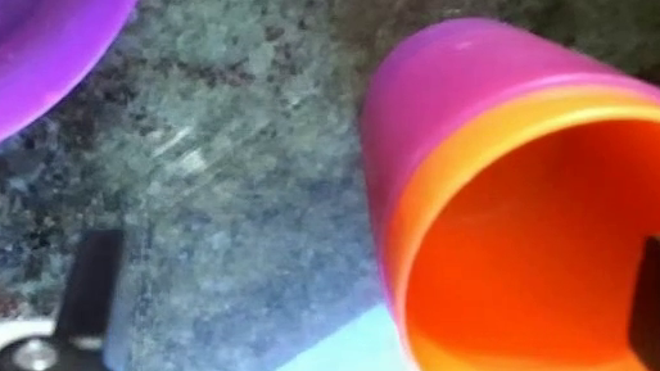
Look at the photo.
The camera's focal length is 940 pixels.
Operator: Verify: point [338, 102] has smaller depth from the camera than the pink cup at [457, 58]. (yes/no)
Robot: no
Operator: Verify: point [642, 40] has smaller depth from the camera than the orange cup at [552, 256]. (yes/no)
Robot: no
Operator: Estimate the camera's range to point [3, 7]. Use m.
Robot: ~0.249 m
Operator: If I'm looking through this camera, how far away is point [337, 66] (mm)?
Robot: ~274 mm
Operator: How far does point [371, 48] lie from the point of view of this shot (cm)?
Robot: ~27.3 cm
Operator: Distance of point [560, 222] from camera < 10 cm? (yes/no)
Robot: no
